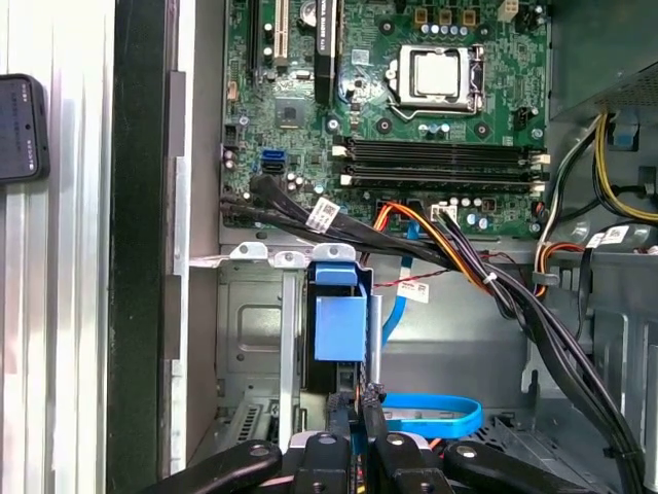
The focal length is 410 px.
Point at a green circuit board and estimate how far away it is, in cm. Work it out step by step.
Location: (261, 122)
Edges: (224, 106), (544, 120)
Size in pixels = sqrt((544 - 224)**2 + (120 - 106)**2) = 320 px
Physical size ~ 24.4 cm
Distance from the camera = focal length * physical size / size in pixels = 410 * 24.4 / 320 = 31.3 cm
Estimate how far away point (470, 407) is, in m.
0.20
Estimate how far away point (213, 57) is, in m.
0.28
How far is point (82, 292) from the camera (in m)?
0.32
